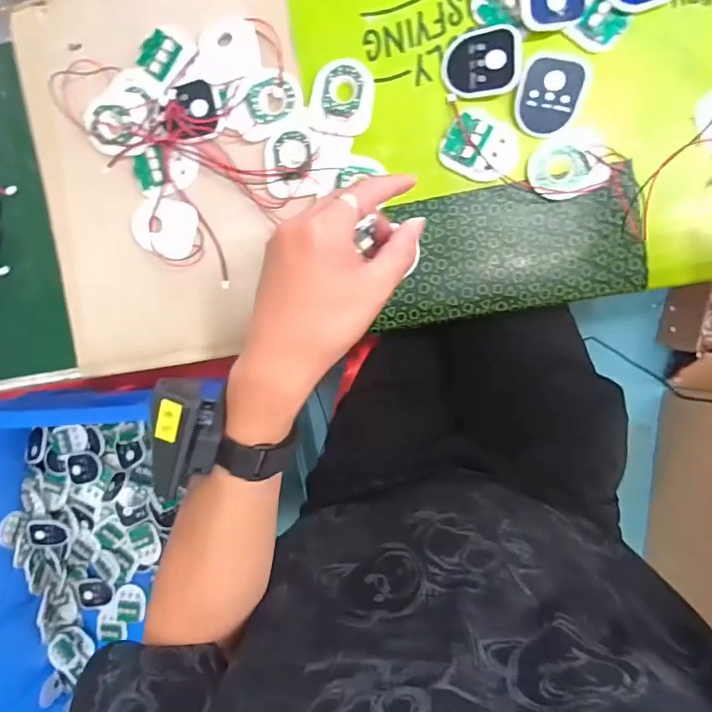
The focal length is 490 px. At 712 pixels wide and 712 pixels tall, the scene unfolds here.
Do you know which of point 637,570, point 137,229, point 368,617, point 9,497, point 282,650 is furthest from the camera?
point 9,497

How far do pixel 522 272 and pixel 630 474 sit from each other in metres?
1.009

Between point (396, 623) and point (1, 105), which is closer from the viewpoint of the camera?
point (396, 623)

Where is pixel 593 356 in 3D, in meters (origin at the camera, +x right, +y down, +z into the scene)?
(0.556, -0.007, 1.210)

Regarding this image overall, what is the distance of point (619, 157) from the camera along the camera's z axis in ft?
1.275

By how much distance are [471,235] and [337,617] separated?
0.313 metres

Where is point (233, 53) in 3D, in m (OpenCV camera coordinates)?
(-0.103, -0.252, 0.389)

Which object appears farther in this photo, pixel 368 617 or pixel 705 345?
pixel 705 345

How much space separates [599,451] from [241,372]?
40.2cm

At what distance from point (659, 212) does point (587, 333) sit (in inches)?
35.41

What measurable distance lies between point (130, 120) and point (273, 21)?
0.145 m

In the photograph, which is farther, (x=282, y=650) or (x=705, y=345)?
(x=705, y=345)

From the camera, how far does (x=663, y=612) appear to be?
0.429 metres

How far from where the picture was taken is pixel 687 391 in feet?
3.522

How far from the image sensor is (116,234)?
468mm

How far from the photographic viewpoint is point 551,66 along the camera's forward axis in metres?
0.376

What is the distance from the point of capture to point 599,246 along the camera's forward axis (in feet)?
1.331

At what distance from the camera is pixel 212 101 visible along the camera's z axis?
394 mm

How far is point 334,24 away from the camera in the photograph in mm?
390

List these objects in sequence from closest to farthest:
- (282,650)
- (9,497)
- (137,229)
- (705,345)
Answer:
(282,650) < (137,229) < (9,497) < (705,345)

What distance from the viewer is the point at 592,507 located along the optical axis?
52.3 cm

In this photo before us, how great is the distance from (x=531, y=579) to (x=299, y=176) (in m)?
0.361

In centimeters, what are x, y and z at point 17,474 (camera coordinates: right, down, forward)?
(-54.0, 18.5, 76.4)
